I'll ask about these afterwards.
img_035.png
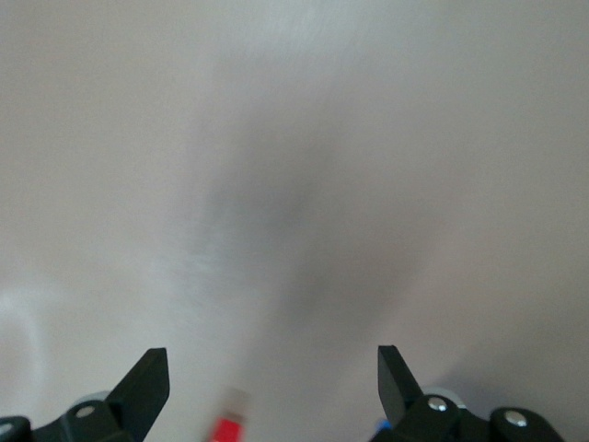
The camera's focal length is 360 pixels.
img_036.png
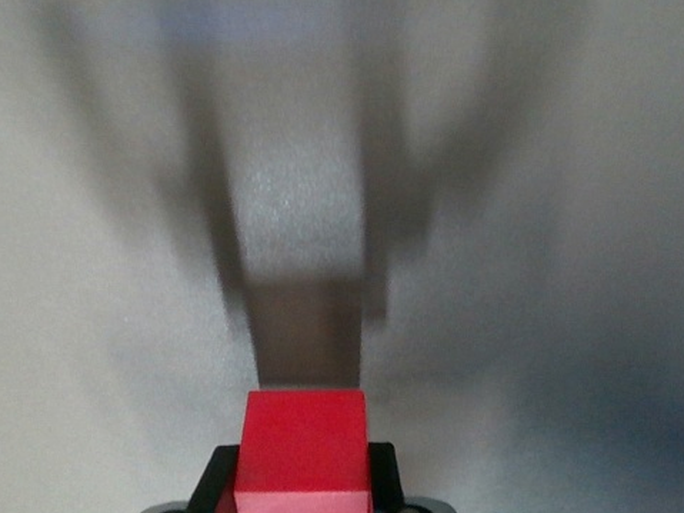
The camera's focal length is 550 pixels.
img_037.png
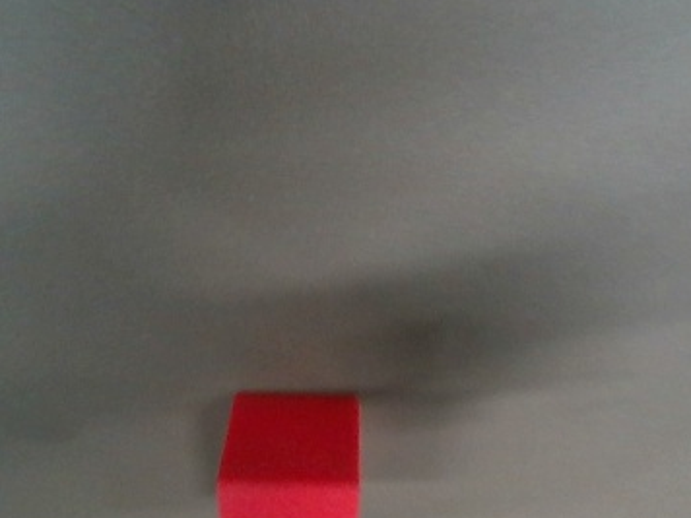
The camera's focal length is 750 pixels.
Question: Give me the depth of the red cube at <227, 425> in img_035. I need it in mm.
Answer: 505 millimeters

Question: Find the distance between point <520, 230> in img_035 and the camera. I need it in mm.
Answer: 378 millimeters

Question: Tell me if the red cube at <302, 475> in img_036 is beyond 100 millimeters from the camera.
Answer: yes

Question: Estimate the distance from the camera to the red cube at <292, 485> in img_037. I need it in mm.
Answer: 188 millimeters

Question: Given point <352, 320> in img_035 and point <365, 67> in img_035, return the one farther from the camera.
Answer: point <352, 320> in img_035

